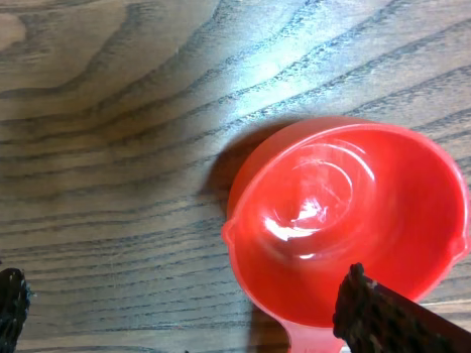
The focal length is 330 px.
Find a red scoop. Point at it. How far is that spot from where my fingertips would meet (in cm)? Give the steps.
Where the fingertips would meet: pixel (184, 288), depth ≈ 9.5 cm
Red scoop: pixel (348, 206), depth ≈ 11.3 cm
Forward = object depth - fingertip depth = 11.3 - 9.5 = 1.8 cm
Right of the fingertips ≈ 5.7 cm
Down from the fingertips ≈ -2.2 cm
Straight-line distance = √(forward² + right² + down²) = √(1.8² + 5.7² + (-2.2)²) = 6.4 cm
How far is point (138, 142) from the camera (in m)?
0.116
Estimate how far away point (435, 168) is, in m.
0.086
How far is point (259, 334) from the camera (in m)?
0.132
